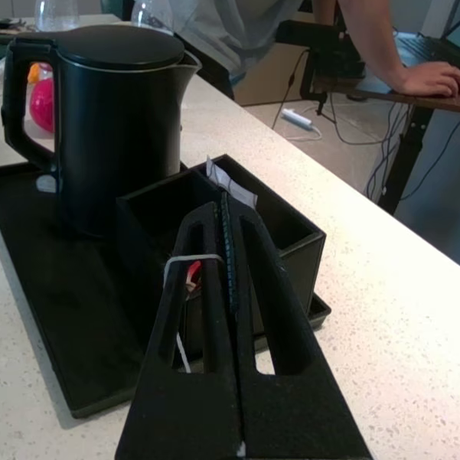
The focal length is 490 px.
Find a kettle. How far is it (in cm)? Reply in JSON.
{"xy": [118, 119], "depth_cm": 45.0}
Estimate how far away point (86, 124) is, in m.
0.459
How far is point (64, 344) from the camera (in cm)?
41.2
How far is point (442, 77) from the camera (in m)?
1.080
